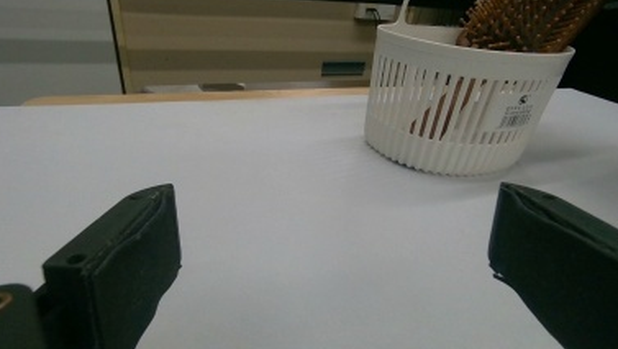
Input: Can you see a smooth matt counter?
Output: yes
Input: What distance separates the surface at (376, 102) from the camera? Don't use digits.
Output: thirty-one centimetres
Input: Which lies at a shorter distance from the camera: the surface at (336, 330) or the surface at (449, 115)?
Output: the surface at (336, 330)
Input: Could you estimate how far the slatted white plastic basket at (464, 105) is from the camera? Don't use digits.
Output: twenty-six centimetres
